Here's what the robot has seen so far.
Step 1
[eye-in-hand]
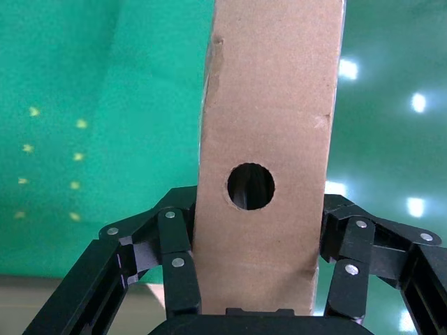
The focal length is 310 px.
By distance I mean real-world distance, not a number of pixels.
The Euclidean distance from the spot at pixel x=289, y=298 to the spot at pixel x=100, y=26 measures 20.8 inches.
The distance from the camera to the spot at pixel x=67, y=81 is 18.9 inches.
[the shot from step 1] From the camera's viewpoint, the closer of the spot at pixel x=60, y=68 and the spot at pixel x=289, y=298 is the spot at pixel x=289, y=298.
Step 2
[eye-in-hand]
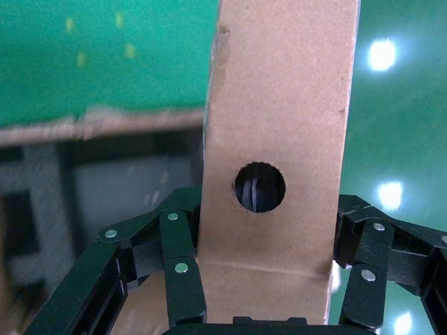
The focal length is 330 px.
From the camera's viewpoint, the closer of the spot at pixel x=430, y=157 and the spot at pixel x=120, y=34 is the spot at pixel x=120, y=34.
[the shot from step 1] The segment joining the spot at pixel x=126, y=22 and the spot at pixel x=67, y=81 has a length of 5.6 inches.
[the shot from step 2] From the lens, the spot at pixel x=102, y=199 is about 23.3 inches away.
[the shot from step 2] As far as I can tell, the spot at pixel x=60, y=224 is 19.0 inches from the camera.
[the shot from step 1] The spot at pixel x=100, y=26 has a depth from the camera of 19.8 inches.
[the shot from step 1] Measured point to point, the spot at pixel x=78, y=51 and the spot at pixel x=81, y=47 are 0.4 inches apart.
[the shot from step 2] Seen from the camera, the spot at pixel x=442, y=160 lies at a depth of 24.9 inches.
